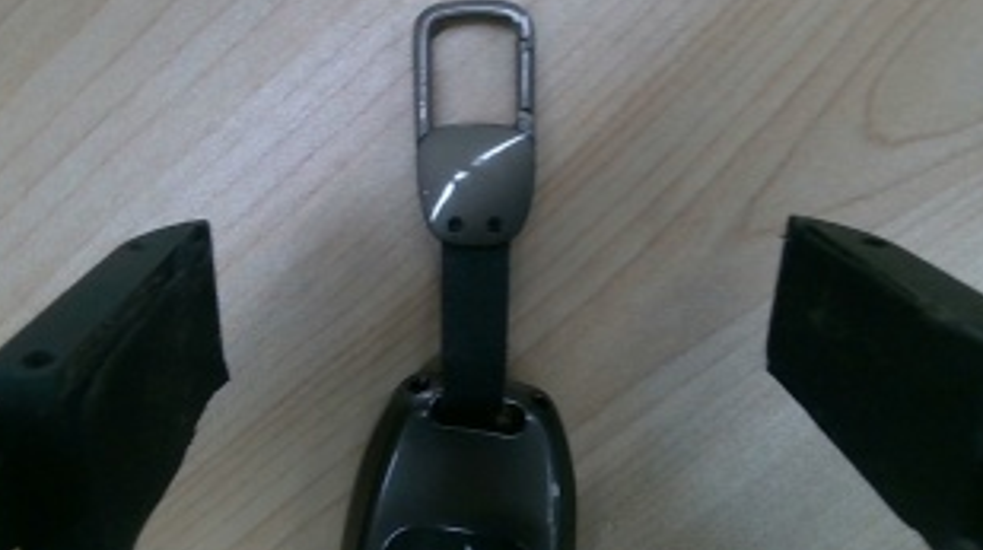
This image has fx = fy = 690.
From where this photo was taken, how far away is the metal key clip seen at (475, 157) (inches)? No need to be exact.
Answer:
5 in
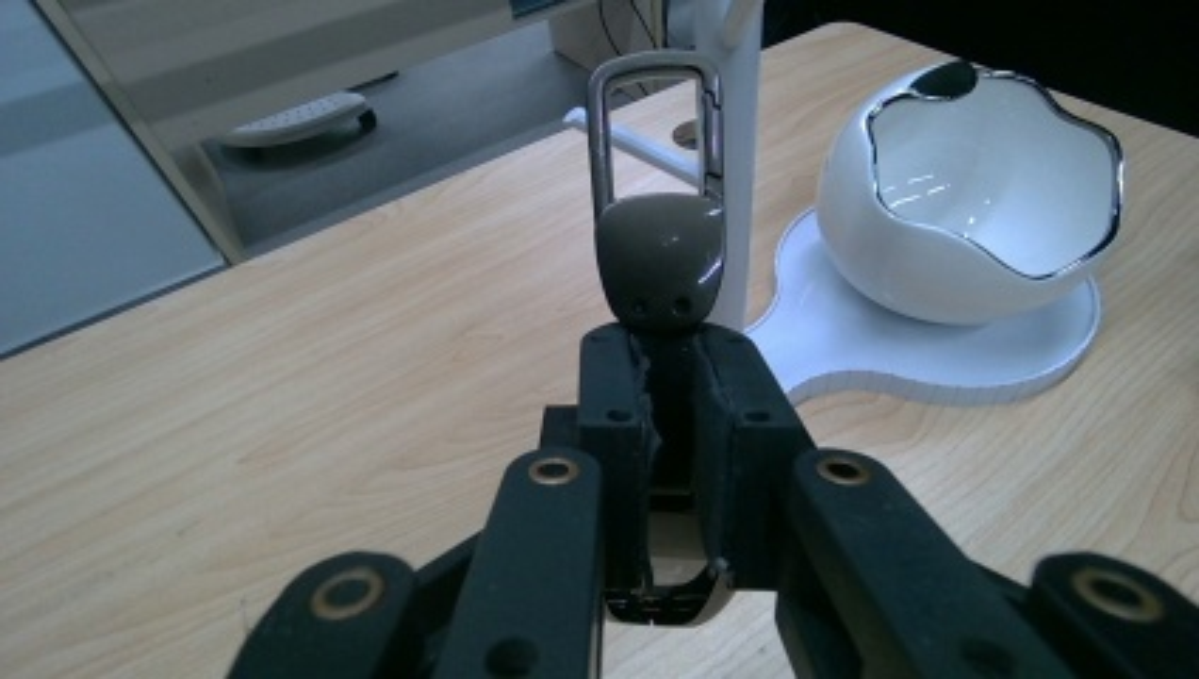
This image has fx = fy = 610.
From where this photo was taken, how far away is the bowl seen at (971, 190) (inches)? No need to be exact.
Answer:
13 in
